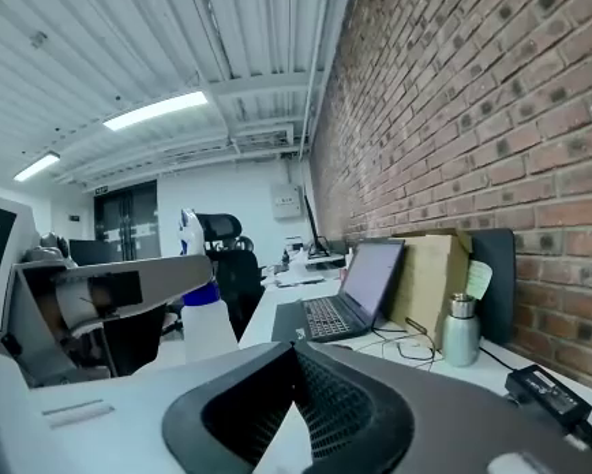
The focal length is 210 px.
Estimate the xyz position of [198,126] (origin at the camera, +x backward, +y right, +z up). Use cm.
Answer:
(-245.0, -132.9, 150.2)

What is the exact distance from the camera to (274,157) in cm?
332.6

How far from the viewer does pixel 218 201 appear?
3283 millimetres

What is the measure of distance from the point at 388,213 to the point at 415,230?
0.23 meters

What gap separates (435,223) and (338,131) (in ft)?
4.15

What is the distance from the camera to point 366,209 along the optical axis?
1255 mm

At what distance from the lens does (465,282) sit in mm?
358

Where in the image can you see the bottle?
(209, 325)

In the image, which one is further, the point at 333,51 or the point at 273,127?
the point at 273,127

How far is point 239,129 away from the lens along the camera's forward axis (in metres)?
2.51

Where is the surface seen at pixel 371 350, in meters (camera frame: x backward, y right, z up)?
(-0.423, 0.173, -0.259)

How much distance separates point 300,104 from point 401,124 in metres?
2.12

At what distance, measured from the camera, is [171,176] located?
128.14 inches

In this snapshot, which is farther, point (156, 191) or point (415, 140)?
point (156, 191)

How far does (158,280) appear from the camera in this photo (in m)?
0.12

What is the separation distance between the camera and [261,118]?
2568 millimetres

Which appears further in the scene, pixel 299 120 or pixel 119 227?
pixel 119 227

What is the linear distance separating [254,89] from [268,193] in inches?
66.29
